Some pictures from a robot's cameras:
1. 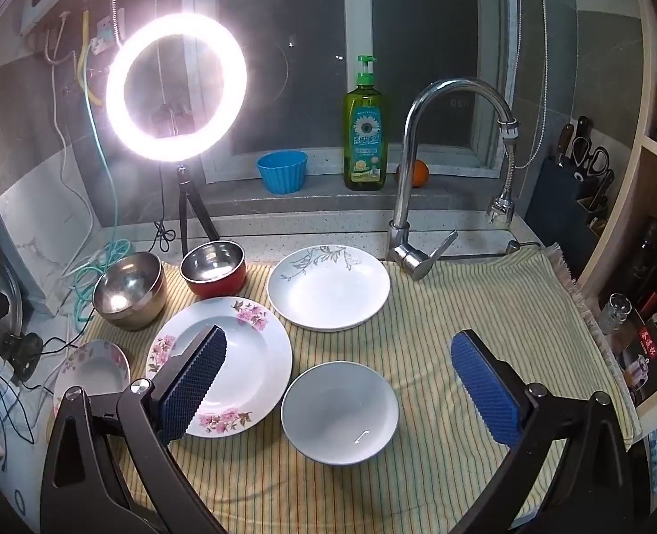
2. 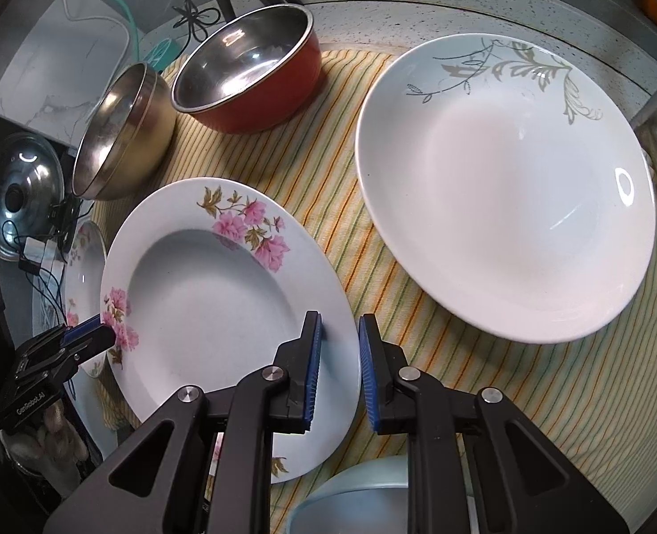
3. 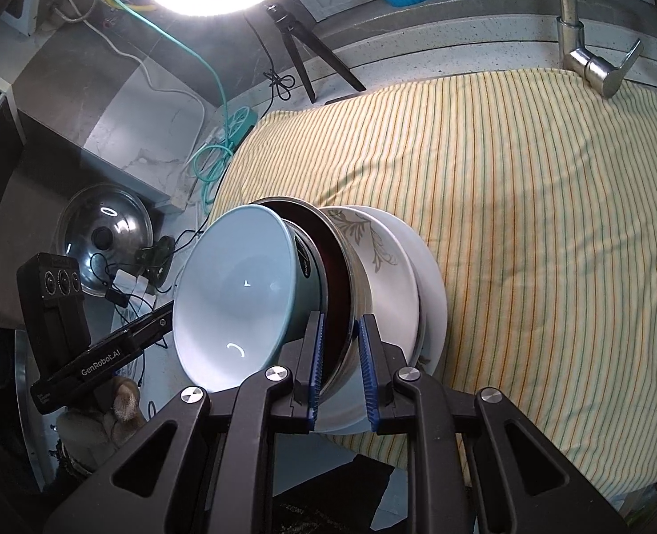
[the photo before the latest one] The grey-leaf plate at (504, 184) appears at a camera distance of 5 inches.
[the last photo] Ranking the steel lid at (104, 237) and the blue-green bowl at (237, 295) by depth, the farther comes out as the steel lid.
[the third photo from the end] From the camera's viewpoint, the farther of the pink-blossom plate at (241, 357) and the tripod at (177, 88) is the tripod.
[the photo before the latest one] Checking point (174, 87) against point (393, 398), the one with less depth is point (393, 398).
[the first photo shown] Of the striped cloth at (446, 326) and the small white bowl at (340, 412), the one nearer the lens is the small white bowl.
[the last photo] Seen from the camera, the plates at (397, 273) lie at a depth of 8 inches.
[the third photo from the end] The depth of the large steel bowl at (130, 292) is 15 inches.
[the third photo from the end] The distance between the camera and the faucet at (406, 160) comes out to 14 inches.
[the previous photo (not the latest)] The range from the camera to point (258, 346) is 6 inches.
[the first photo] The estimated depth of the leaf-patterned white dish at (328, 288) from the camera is 17 inches.
